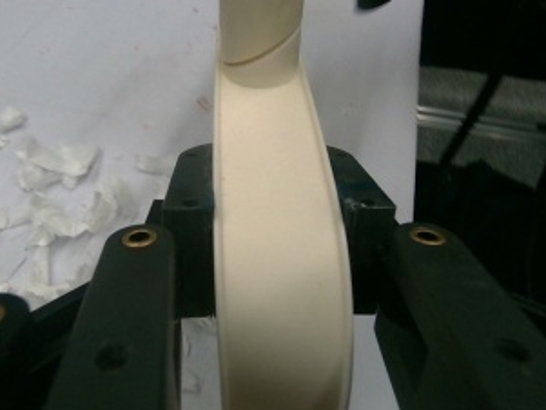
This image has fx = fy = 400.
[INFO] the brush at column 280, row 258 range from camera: 78 millimeters
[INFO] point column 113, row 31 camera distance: 343 millimeters
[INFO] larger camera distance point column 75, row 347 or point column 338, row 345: Point column 338, row 345
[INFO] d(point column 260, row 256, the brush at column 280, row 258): 4 millimeters
